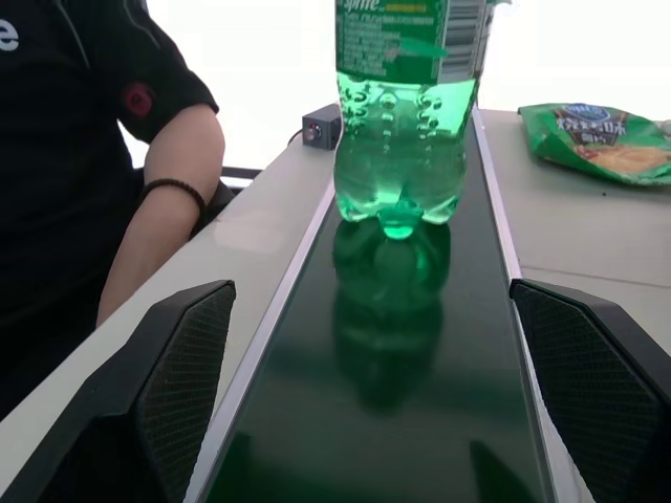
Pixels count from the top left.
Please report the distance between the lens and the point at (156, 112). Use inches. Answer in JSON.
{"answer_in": 21.4}
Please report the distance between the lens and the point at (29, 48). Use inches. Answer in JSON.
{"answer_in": 16.2}
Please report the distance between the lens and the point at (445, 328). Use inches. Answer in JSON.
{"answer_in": 5.6}
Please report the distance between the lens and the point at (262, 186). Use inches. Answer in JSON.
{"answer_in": 15.0}
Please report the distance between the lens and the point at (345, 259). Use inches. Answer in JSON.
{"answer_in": 7.1}
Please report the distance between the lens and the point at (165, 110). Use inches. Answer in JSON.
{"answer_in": 21.6}
